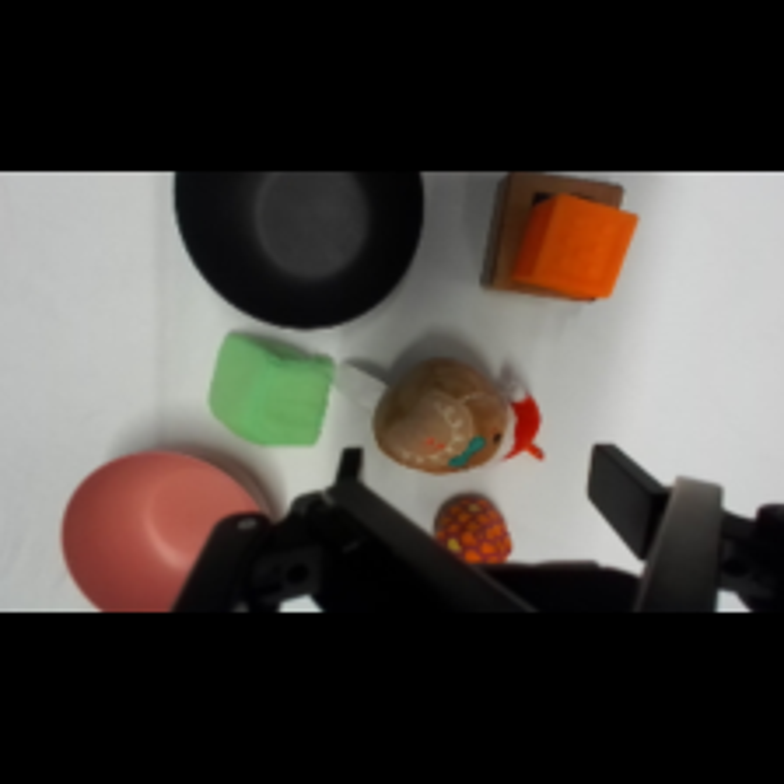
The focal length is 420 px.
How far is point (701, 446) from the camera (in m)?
0.409
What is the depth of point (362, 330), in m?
0.378
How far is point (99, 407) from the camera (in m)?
0.387
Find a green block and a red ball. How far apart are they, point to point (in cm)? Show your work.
Green block: pixel (271, 390), depth ~ 34.3 cm
Red ball: pixel (474, 526), depth ~ 37.0 cm
Difference in the image plane ~ 20.7 cm
Depth difference = 37.0 - 34.3 = 2.7 cm
Total distance = sqrt(difference in the image plane**2 + depth difference**2) = sqrt(20.7**2 + 2.7**2) = 20.9 cm
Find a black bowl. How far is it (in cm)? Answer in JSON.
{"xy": [299, 236], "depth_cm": 35.8}
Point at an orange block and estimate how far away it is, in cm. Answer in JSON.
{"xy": [568, 243], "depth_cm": 28.3}
